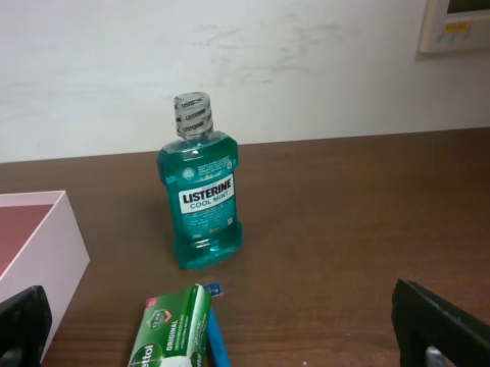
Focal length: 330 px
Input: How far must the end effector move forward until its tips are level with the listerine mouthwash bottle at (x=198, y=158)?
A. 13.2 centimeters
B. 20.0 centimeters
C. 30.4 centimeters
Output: B
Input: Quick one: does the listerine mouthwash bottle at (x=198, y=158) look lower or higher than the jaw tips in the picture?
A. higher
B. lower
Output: A
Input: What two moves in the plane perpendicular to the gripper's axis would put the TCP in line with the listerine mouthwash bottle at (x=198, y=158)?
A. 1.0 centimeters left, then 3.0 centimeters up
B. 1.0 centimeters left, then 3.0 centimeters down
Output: B
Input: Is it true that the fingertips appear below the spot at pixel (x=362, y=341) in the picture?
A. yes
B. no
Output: B
